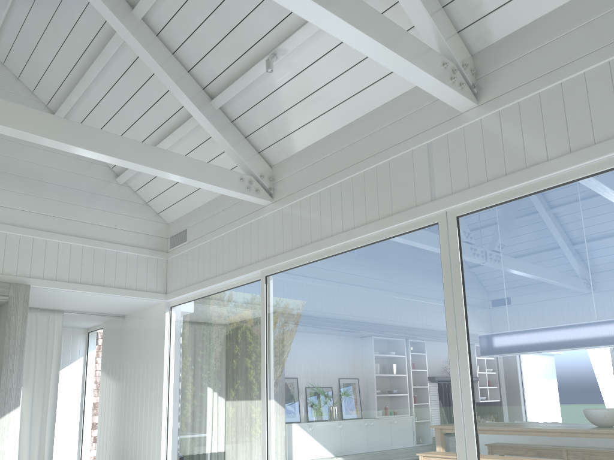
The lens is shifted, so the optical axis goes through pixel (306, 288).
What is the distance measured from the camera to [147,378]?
7.06 metres

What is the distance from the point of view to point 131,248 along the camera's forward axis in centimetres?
668

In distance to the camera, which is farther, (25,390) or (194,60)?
(25,390)

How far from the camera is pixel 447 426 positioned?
3.57 m

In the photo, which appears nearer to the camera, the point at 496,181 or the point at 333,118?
the point at 496,181

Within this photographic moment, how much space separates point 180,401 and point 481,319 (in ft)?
13.7

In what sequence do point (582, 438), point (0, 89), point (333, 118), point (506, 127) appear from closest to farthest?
point (582, 438), point (506, 127), point (333, 118), point (0, 89)

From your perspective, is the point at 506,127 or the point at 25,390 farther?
the point at 25,390

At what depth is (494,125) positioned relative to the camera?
3.54 m

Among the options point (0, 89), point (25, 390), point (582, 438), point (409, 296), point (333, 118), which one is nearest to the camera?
point (582, 438)

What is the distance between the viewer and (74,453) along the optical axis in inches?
344

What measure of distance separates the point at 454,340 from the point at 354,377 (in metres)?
0.99

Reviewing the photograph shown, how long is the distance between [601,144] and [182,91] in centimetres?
351

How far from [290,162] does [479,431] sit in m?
3.09

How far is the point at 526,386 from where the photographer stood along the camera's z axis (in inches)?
126

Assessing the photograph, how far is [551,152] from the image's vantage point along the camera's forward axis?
3217 millimetres

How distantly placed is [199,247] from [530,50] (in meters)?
4.20

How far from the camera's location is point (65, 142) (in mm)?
4053

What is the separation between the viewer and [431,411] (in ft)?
12.1

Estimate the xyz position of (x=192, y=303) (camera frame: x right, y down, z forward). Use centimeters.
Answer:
(-142, 20, 652)

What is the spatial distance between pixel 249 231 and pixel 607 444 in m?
3.85

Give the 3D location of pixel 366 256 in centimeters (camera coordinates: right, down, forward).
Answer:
(48, -26, 433)

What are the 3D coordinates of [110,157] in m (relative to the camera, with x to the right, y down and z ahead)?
(-1.60, -1.06, 4.29)
